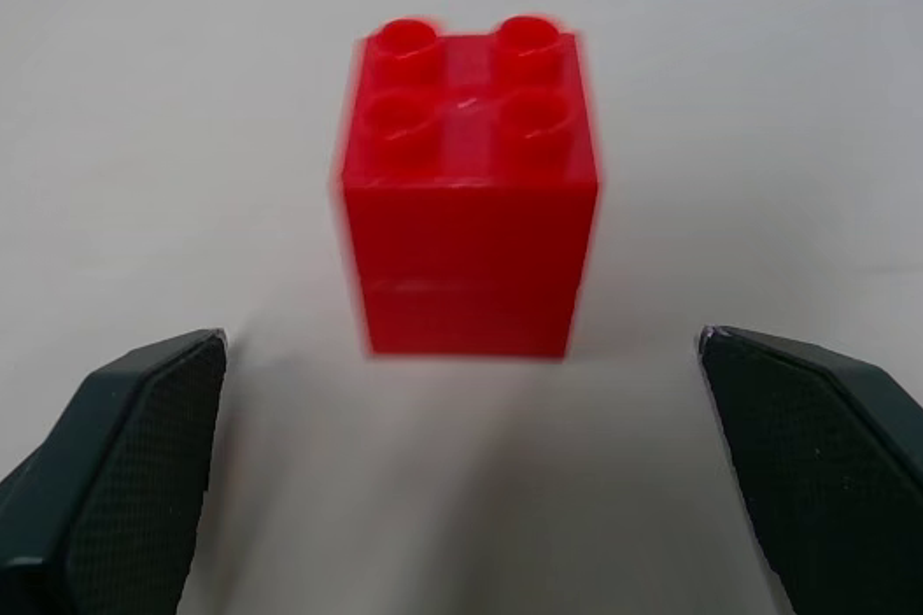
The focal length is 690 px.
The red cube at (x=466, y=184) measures 2.9 centimetres across.
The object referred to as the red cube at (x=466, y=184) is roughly 4.5 centimetres long.
